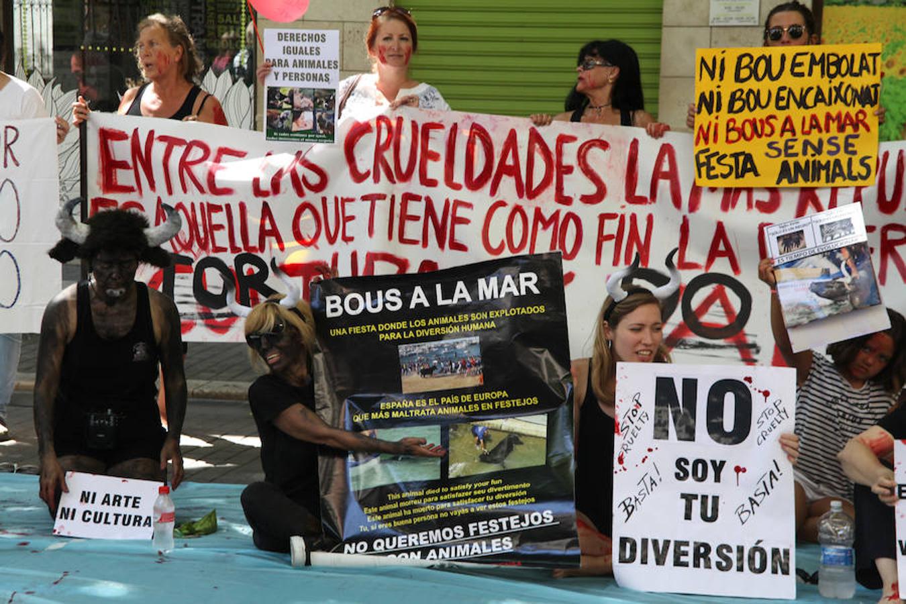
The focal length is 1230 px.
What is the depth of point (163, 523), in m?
4.715
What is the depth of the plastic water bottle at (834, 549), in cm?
430.5
